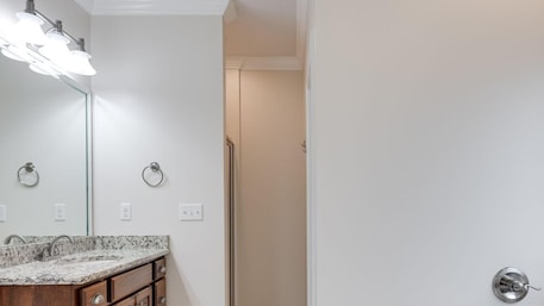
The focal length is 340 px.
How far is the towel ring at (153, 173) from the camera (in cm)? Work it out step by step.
Edges: (153, 161), (153, 188)
Physical size ≈ 19.0 cm
Apparent size = 188 - 161 = 27 px
Depth = focal length × physical size / apparent size = 340 × 19.0 / 27 = 239.3 cm
